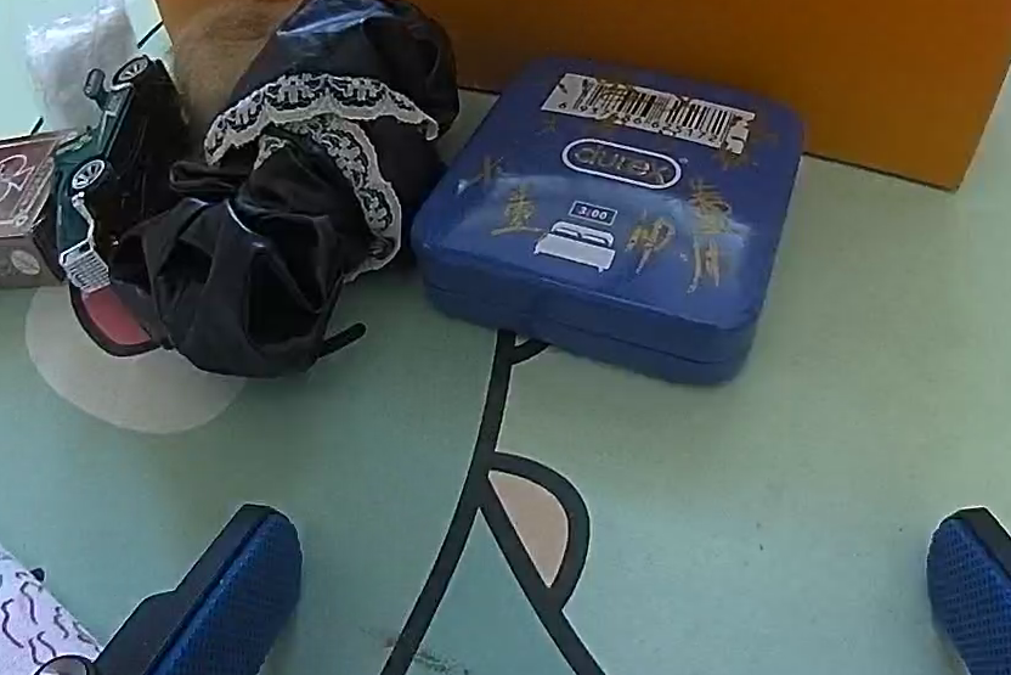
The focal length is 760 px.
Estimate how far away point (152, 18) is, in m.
0.23
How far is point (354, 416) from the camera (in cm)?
12.9
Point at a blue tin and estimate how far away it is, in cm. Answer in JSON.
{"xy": [611, 215], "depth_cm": 12.9}
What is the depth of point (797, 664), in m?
0.10
